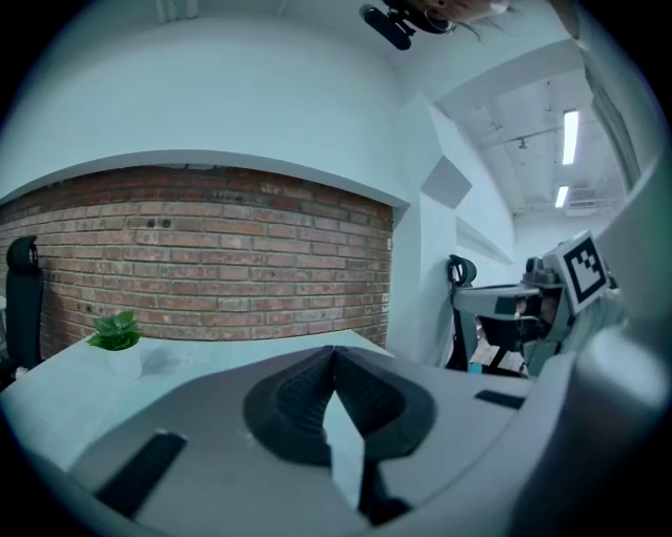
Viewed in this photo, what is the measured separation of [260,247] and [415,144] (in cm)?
93.3

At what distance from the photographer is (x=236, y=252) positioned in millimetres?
525

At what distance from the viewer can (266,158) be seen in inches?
17.29

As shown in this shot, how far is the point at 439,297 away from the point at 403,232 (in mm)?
407

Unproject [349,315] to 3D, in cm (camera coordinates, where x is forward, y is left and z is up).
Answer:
(74.9, -6.6, -23.1)

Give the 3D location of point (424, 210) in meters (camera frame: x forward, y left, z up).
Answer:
(0.715, -0.446, 0.293)

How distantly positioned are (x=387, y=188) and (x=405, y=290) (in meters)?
0.513

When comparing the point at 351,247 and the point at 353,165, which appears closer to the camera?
the point at 353,165

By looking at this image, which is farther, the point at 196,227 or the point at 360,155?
the point at 360,155

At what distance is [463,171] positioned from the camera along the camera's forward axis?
0.654 metres

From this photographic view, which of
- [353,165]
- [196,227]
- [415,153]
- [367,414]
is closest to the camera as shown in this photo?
[367,414]

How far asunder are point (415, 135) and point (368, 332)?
1114mm

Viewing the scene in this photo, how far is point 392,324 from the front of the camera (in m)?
0.833

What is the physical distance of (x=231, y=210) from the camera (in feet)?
1.675

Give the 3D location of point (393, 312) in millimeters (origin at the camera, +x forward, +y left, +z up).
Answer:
(835, -321, -246)

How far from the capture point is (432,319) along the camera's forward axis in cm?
75.3

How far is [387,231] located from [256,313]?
30.09 inches

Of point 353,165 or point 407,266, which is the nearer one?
point 353,165

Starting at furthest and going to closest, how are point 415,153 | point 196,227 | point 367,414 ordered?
point 415,153 > point 196,227 > point 367,414

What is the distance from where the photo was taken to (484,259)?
5.662 feet

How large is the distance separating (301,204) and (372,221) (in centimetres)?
38.0

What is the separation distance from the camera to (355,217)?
75.5 cm

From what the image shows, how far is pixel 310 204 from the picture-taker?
65.0 cm
